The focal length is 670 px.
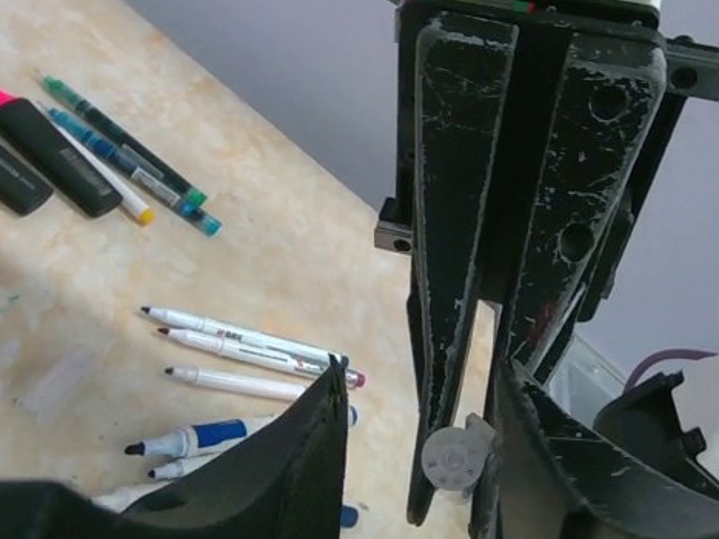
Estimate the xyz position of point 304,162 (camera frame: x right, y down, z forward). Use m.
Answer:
(-0.045, -0.090, 0.573)

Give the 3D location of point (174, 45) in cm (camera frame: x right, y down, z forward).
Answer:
(-14.7, -18.0, 55.5)

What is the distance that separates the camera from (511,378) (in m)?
0.126

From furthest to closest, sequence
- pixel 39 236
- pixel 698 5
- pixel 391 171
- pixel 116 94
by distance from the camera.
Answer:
pixel 391 171, pixel 698 5, pixel 116 94, pixel 39 236

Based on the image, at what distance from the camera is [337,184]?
587 mm

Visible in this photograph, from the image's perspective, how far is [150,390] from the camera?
0.334 meters

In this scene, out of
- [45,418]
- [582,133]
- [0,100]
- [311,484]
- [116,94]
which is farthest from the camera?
[116,94]

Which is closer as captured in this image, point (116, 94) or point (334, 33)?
point (116, 94)

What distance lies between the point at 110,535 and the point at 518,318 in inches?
5.16

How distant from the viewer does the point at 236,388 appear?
0.363 metres

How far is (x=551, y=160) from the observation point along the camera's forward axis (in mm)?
150

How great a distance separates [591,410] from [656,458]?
0.942 ft

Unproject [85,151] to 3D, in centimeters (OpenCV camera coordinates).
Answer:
(-15.5, -6.7, 39.6)

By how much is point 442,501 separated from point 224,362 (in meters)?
0.163

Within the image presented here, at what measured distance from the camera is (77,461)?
290 millimetres

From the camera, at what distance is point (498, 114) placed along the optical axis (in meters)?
0.150

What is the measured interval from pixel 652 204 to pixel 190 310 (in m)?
0.441

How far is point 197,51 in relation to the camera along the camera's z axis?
58.3 centimetres

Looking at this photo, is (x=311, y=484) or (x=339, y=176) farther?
(x=339, y=176)

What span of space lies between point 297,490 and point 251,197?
0.415m

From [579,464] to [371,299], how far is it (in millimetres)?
421

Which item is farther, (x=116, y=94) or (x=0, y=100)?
(x=116, y=94)

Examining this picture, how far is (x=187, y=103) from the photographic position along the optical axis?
0.514 metres
